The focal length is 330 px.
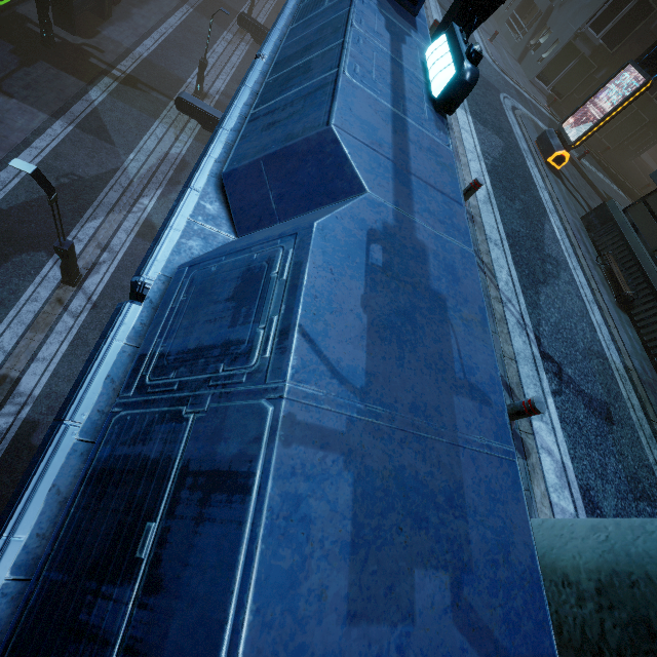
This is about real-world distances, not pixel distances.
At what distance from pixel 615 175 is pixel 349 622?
2945cm

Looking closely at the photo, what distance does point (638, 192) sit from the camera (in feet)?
74.3

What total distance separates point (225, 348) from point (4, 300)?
54.5ft

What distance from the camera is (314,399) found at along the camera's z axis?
1.18 metres

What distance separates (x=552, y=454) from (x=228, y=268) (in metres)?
5.58

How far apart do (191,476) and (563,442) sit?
19.9ft

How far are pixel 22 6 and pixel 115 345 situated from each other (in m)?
32.4

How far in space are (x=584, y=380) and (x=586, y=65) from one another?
24.6 meters

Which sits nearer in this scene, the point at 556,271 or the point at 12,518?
the point at 12,518

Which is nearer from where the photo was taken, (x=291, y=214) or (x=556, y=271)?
(x=291, y=214)

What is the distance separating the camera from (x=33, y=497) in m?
2.27

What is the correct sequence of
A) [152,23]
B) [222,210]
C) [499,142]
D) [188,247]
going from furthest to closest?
[152,23], [499,142], [222,210], [188,247]

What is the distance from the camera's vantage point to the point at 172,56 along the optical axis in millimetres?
24312

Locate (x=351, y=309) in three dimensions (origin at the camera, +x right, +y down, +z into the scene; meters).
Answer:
(0.10, -0.08, 1.47)

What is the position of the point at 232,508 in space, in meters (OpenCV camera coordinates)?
(-0.29, 0.54, 0.98)

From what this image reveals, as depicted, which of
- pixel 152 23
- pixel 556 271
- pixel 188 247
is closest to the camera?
pixel 188 247

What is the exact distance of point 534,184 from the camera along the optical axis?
11141mm

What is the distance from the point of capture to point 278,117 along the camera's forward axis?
2625 millimetres

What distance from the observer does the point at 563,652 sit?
153 cm

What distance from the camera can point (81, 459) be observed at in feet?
4.73

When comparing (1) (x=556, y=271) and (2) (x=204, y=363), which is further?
(1) (x=556, y=271)

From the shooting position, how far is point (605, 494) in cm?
518

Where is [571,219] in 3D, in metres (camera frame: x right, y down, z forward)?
(8.30, -3.74, 11.23)
